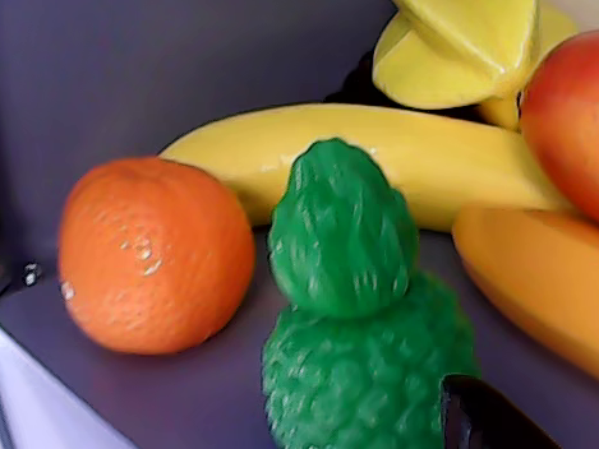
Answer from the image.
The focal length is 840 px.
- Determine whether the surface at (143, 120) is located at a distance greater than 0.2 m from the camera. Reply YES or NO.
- YES.
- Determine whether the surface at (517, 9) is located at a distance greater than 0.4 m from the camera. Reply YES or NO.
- NO.
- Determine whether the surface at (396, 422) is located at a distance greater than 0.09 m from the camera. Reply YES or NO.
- YES.
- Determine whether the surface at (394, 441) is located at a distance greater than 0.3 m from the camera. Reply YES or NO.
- NO.
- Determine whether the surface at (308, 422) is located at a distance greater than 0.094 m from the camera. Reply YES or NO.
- YES.
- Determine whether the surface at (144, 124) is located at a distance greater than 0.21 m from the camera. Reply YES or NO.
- YES.
